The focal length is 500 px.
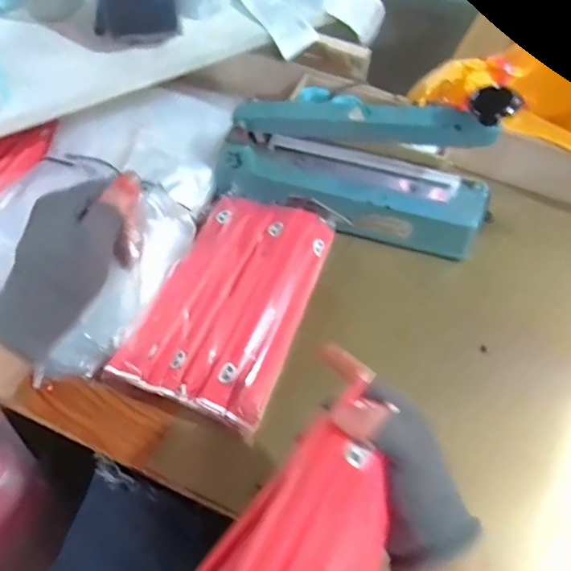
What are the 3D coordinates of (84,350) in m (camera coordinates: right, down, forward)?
(-0.204, 0.066, 0.507)

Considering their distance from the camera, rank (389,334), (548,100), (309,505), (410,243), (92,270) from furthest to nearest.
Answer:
(548,100) → (389,334) → (410,243) → (92,270) → (309,505)

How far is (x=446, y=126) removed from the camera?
47.6 cm

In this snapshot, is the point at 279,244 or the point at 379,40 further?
the point at 379,40

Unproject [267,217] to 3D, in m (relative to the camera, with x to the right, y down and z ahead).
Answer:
(-0.020, -0.076, 0.560)

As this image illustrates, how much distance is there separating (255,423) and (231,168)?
0.288m

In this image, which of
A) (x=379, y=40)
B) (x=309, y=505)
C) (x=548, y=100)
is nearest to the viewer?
(x=309, y=505)

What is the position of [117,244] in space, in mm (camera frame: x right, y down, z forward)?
(-111, -27, 332)

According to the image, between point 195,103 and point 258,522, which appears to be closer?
point 258,522

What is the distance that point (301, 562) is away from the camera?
0.280 metres

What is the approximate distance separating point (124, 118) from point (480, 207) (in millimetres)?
423

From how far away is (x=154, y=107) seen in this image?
0.618 metres

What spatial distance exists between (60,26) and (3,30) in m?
0.064

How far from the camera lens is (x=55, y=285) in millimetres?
325

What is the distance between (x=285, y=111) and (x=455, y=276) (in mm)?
299

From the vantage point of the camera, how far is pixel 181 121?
2.050ft

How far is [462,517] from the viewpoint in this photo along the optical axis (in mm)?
295

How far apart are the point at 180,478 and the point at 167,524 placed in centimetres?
4.1

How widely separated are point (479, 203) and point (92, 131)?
445 mm

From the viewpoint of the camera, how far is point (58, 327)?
337mm

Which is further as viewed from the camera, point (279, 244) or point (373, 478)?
point (279, 244)

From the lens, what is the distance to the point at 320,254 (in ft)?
1.817

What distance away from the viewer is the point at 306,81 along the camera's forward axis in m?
0.641
